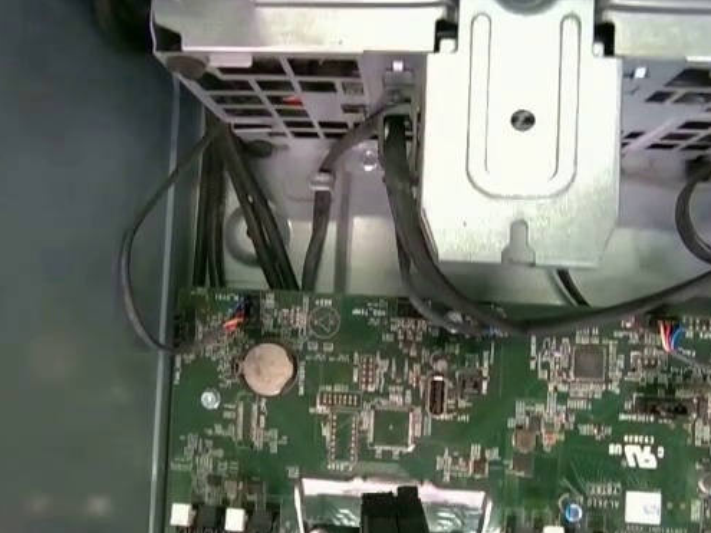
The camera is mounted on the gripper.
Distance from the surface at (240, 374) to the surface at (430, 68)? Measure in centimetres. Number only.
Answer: 13
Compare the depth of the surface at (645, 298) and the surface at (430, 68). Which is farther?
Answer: surface at (645, 298)
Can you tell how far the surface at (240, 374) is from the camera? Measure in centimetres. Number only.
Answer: 22
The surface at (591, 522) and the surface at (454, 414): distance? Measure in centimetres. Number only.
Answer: 6
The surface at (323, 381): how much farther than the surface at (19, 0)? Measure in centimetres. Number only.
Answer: 8
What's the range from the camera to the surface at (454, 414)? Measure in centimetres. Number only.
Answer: 22
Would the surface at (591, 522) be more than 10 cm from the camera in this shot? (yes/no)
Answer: Yes.
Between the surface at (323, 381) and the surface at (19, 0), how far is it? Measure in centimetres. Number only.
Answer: 15
